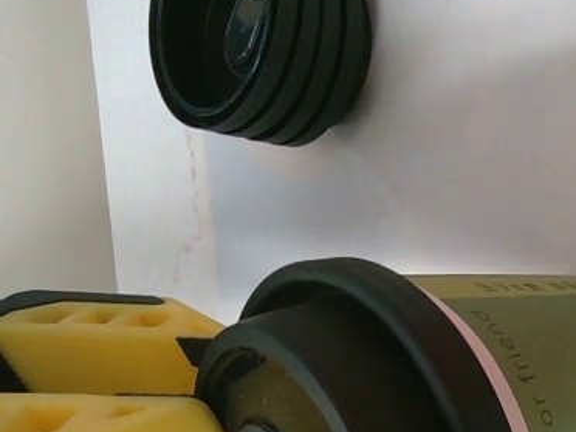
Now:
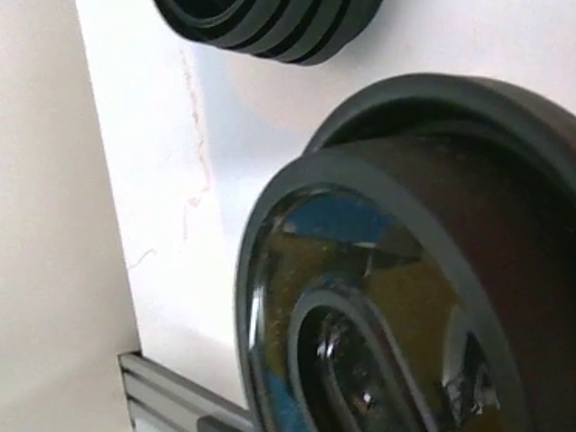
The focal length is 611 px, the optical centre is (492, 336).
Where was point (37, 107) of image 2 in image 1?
[48, 150]
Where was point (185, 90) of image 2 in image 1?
[185, 149]
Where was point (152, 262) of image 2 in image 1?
hidden
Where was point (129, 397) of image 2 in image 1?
hidden
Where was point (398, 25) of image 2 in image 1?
[373, 118]
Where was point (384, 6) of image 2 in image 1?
[362, 101]
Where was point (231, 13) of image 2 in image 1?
[226, 107]
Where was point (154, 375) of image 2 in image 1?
hidden
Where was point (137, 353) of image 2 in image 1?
hidden
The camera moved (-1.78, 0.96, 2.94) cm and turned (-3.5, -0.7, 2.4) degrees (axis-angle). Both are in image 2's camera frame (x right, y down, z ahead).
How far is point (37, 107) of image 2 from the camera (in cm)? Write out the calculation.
Same point in image 1: (48, 150)
Lens distortion: too large to triangulate
Estimated depth ≈ 54.2 cm
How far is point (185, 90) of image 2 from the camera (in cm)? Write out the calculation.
Same point in image 1: (185, 149)
Lens distortion: small
Without the rotation = (185, 149) rotated by (3.5, 0.7, -2.4) degrees = (180, 122)
Disparity in y = 122 − 90 = 32 px
Pixels from centre = 122 − 336 = -214 px
Depth = (focal length × move down − pixels from centre × move ahead) ÷ disparity = (611 × 0.96 − (-214) × 2.94) ÷ 32 = (586.56 − (-629.16)) ÷ 32 = 1215.72 ÷ 32 = 38.0 cm
